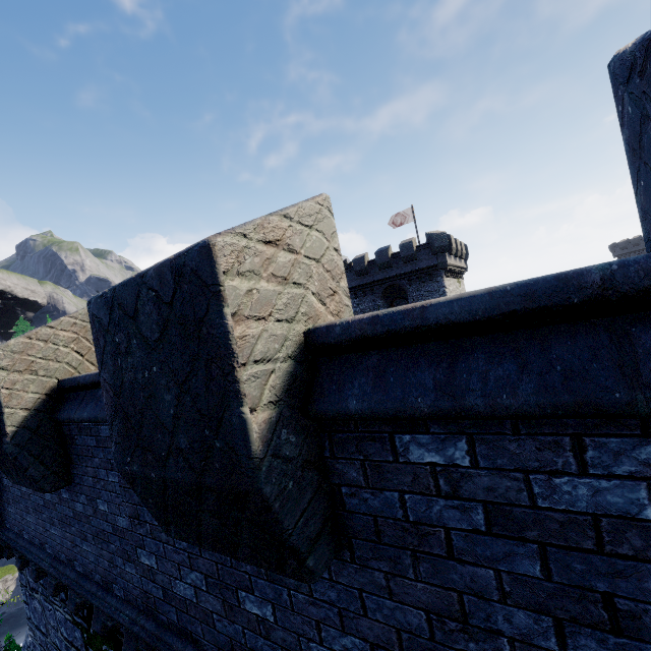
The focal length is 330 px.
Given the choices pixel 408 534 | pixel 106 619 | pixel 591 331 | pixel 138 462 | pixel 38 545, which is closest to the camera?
pixel 591 331

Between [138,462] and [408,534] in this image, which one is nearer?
[408,534]

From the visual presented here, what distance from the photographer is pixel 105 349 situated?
2.11 meters

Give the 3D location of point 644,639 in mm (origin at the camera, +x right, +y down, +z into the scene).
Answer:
(1147, 1129, 1171)

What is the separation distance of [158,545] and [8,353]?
112 inches

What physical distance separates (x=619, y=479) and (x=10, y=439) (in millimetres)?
5293

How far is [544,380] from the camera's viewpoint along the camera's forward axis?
3.99ft

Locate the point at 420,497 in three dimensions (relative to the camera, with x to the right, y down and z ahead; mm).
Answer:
(462, 838, 1582)

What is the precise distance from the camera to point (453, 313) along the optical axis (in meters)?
1.44

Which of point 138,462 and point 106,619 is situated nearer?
point 138,462

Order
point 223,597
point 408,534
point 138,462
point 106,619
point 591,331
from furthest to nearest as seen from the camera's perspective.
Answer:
point 106,619 > point 223,597 > point 138,462 > point 408,534 > point 591,331

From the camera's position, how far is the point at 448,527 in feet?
4.99

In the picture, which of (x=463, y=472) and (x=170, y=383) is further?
(x=170, y=383)

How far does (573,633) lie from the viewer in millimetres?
1289

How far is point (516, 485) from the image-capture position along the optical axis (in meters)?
1.35

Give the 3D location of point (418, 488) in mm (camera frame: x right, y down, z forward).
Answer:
(453, 794, 1583)

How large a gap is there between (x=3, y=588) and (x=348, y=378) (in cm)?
4313

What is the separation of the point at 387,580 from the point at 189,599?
2.13m

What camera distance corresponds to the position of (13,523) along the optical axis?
582 cm

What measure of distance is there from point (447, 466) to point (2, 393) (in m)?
4.75

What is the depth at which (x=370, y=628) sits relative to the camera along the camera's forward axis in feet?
5.96

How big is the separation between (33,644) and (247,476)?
11.6m

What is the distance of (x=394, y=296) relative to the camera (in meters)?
33.5
